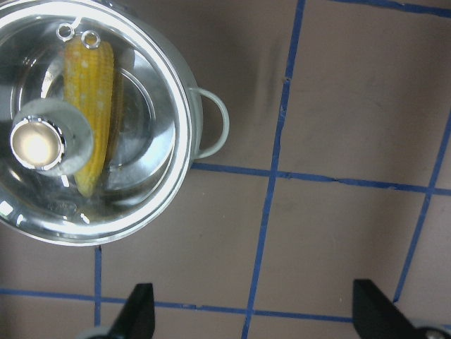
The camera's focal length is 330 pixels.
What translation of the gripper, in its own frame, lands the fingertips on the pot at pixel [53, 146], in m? left by 0.15, then up by 0.06, then forward by 0.11
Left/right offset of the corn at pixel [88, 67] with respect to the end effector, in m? left by 0.15
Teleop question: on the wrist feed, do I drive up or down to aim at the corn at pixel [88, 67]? up
